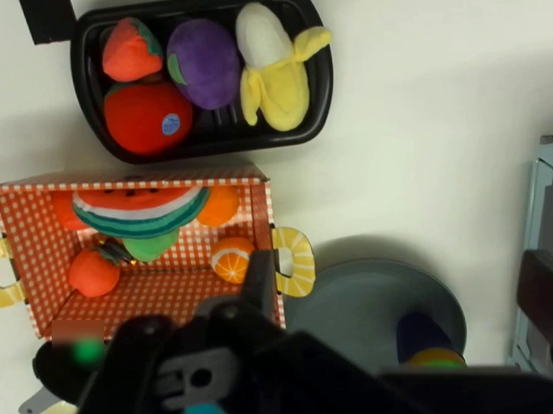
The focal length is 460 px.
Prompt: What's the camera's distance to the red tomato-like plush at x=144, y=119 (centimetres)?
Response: 43.9

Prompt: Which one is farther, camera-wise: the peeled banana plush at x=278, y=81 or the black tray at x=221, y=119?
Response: black tray

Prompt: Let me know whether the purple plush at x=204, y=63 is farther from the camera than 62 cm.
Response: No

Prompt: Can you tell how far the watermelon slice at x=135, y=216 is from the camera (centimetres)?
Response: 45.6

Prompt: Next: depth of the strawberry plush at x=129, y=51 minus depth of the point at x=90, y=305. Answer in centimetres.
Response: -12.2

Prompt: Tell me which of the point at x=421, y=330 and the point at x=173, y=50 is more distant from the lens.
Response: point at x=421, y=330

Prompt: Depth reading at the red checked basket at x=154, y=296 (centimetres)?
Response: 54.8

